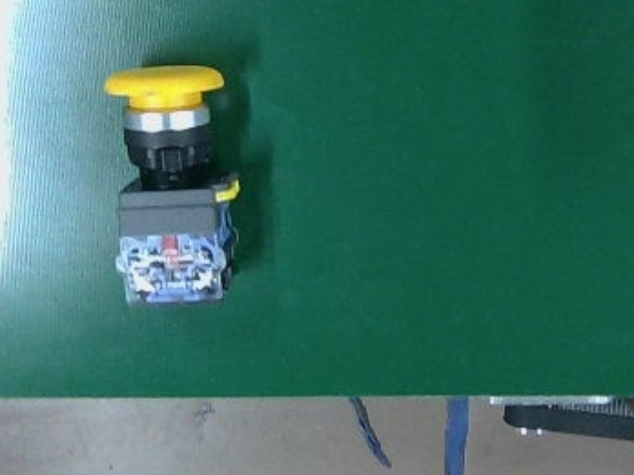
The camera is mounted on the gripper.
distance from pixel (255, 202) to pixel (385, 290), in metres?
0.06 m
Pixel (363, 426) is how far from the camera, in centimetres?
40 cm
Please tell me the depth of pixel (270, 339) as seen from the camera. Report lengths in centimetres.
32 cm
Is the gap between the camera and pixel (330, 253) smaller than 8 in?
No
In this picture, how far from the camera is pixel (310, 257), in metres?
0.31 m
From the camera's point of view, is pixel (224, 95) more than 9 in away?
Yes
